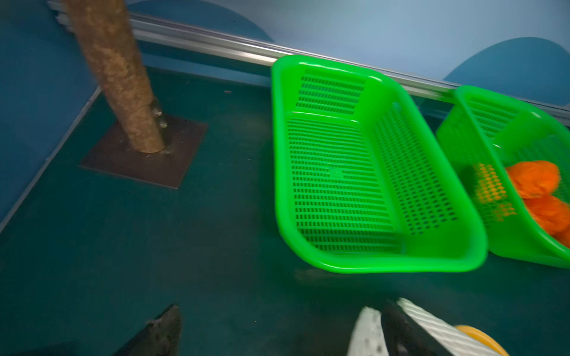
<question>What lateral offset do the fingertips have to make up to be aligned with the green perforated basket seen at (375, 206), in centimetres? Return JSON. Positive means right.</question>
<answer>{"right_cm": 16.1}</answer>
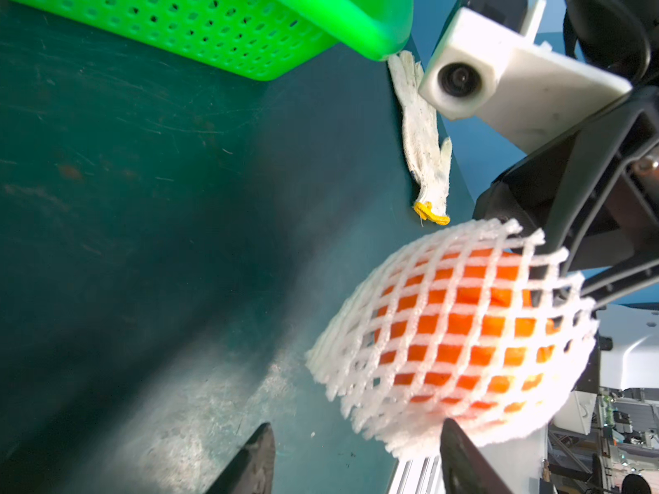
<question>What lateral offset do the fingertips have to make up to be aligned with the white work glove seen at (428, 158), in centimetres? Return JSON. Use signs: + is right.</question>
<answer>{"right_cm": 8.7}</answer>
